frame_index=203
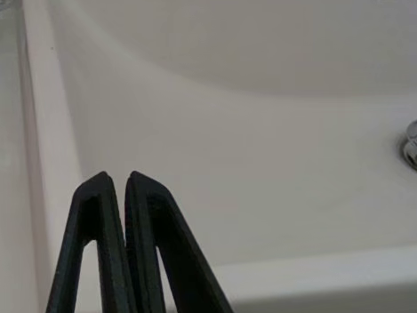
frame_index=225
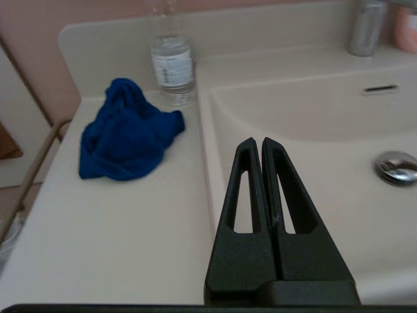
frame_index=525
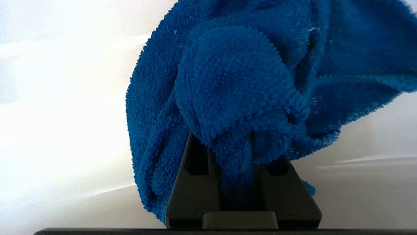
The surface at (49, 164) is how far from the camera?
206 mm.
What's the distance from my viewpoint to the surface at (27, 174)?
206 mm.
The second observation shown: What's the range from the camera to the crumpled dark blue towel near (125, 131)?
375 mm.
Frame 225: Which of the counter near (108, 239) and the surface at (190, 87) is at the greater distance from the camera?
The surface at (190, 87).
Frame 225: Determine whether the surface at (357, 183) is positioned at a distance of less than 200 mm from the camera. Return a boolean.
False
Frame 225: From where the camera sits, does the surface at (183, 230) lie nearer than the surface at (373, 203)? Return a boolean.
True
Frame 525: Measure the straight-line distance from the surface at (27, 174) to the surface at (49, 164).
24 mm.
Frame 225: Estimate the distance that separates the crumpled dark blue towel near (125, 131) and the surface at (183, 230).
150 mm.
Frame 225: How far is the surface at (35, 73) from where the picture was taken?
534 mm.
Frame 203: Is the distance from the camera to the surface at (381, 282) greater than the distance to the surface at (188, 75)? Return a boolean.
False
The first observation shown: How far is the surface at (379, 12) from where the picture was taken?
518 mm.
